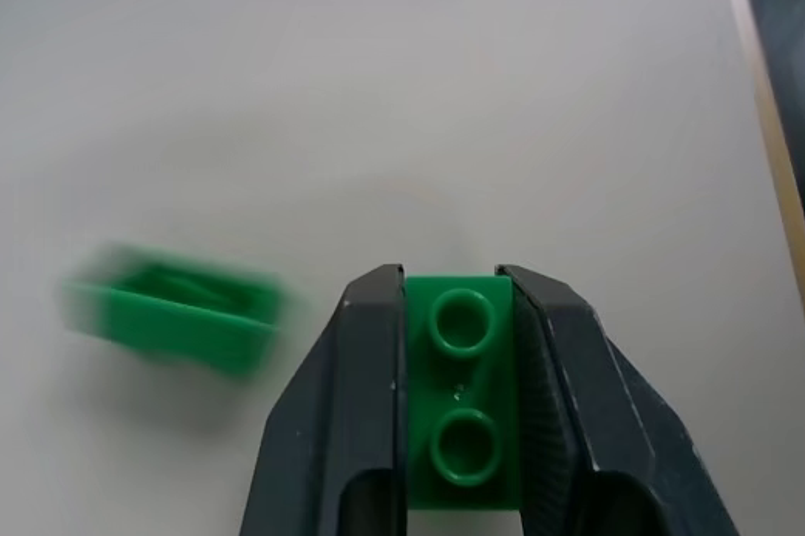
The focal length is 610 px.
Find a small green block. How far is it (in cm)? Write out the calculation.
Pixel: (456, 400)
Edge pixels: (463, 277), (463, 508)
Size in the image = 508 - 277 = 231 px
Actual size ≈ 3.1 cm
Distance from the camera = focal length · actual size / size in the image = 610 · 3.1 / 231 = 8.2 cm
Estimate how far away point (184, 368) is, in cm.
11.2
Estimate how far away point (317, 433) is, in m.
0.064
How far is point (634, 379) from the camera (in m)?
0.069
